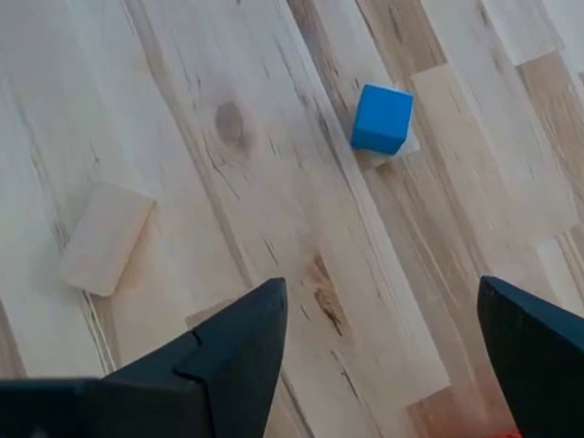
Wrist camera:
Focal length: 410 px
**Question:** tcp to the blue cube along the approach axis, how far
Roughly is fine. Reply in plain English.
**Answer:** Only counting the approach direction, the blue cube is forward of the fingertip plane by 152 millimetres.

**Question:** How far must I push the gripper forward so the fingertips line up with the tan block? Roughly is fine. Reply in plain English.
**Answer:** The gripper's remaining advance to be level with the tan block is 116 millimetres.

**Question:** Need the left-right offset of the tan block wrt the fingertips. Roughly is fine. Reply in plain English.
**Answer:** The lateral move that lines the hand up with the tan block is 149 millimetres left.

